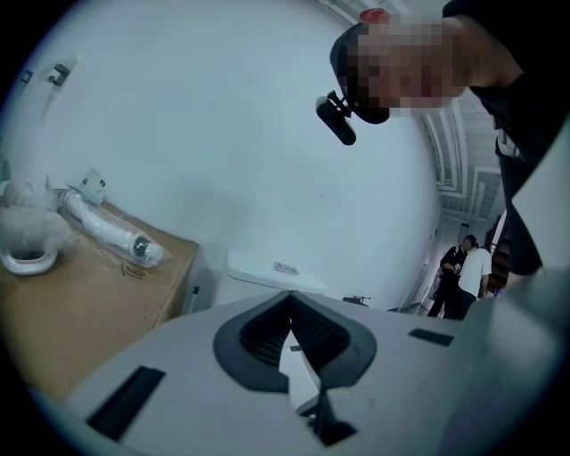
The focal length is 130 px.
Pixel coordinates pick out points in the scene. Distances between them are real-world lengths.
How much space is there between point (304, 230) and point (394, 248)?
3.522 feet

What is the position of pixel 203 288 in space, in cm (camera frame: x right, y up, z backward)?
(-34.0, -25.3, -47.5)

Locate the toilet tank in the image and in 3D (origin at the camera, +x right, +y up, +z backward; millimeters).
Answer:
(272, 272), at (-41, -132, -377)

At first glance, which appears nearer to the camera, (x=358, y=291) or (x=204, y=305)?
(x=204, y=305)

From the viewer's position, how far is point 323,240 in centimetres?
66.7

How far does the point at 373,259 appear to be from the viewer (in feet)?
3.024

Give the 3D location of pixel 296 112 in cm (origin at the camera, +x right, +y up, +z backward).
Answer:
(4.3, 49.2, -47.6)

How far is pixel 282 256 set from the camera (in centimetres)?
59.2

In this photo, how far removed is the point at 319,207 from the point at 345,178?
8.69 inches

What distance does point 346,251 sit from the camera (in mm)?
760

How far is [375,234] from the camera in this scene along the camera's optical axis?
2.811ft

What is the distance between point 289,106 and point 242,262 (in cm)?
63.2

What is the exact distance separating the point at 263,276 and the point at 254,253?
0.210m

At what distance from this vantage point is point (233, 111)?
0.388 metres

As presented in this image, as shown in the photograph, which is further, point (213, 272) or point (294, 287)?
point (213, 272)

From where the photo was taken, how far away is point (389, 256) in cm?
104.4

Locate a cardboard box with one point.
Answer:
(81,295)

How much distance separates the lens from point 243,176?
46.0 cm

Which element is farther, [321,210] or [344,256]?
[344,256]
